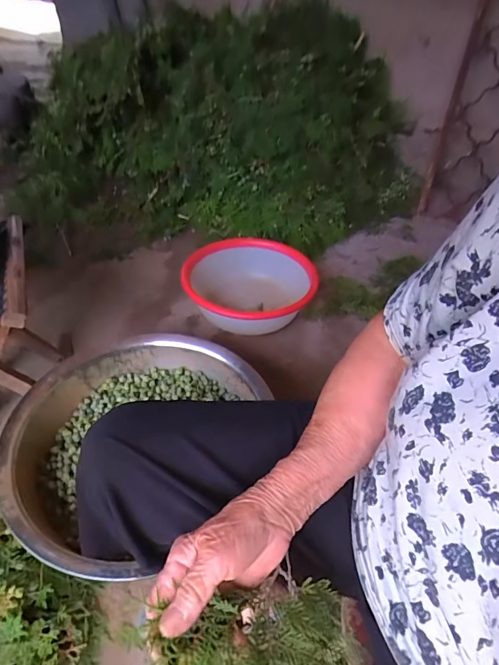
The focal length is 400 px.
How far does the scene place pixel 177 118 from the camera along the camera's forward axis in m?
1.561

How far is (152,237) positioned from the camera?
143.3 centimetres

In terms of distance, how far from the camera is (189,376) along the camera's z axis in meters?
0.849

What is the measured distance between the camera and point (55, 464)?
2.309ft

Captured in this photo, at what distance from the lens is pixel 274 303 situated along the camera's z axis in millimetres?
1150

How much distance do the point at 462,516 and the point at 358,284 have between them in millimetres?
1076

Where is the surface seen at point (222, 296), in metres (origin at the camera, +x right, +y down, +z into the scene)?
(-0.075, -0.100, 1.115)

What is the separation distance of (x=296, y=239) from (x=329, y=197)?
0.226 metres

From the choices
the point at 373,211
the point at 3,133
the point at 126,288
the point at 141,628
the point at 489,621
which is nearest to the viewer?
the point at 489,621

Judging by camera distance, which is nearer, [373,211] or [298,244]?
[298,244]

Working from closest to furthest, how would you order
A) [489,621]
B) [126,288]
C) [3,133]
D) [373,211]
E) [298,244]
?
[489,621]
[126,288]
[298,244]
[373,211]
[3,133]

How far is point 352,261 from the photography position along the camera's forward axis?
1352 mm

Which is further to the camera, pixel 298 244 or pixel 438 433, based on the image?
pixel 298 244

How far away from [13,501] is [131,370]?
0.326 metres

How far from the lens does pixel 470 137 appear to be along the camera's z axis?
4.484ft

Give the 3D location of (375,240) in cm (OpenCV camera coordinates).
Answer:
(46.4, -33.9, 146.2)

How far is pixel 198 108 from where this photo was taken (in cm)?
146.8

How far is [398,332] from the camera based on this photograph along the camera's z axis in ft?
1.095

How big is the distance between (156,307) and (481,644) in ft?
3.340

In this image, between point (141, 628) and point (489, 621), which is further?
point (141, 628)

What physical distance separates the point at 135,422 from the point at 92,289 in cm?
95.1

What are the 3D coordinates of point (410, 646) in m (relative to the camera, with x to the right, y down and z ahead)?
(0.101, 0.196, 0.249)

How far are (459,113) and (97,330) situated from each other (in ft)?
4.521
